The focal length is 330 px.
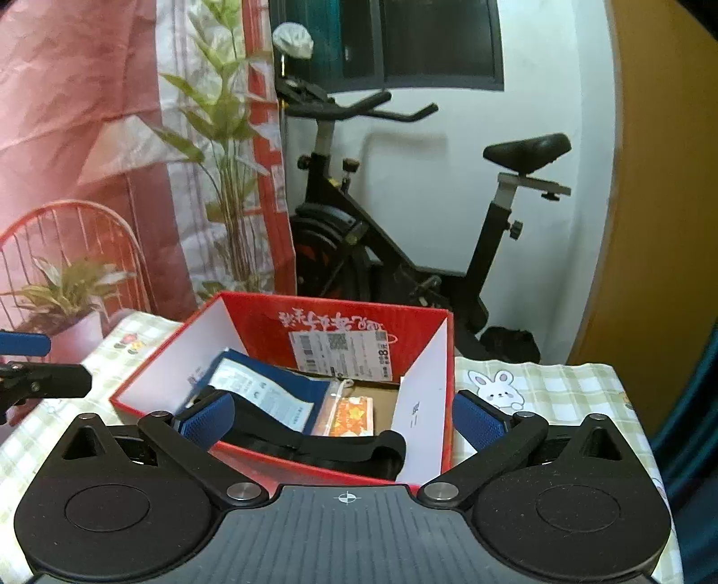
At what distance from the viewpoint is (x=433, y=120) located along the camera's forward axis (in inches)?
40.32

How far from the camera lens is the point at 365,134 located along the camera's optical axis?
1.176 metres

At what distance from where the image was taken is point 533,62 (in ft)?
2.392

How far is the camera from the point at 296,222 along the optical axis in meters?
1.147

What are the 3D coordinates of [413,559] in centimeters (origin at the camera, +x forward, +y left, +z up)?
(4.0, -1.1, -3.7)

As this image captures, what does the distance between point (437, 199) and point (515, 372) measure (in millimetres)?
864

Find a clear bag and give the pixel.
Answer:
(352, 416)

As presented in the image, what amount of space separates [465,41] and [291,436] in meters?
1.391

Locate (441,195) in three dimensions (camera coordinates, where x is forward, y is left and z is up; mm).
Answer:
(1138, -361, 436)

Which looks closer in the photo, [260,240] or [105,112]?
[105,112]

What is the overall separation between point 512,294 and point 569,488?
50.16 inches

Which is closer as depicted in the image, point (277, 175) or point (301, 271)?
point (277, 175)

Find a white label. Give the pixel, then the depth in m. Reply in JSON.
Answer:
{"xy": [265, 391], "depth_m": 0.381}

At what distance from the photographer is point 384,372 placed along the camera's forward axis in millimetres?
428

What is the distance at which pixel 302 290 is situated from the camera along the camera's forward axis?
1262 millimetres

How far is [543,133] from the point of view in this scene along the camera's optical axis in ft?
2.774

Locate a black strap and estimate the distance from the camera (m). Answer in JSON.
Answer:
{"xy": [323, 447], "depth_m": 0.293}

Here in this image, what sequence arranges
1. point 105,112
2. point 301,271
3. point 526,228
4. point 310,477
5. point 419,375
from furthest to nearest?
point 301,271, point 526,228, point 105,112, point 419,375, point 310,477

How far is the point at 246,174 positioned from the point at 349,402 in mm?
731

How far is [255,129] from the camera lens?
0.827 m
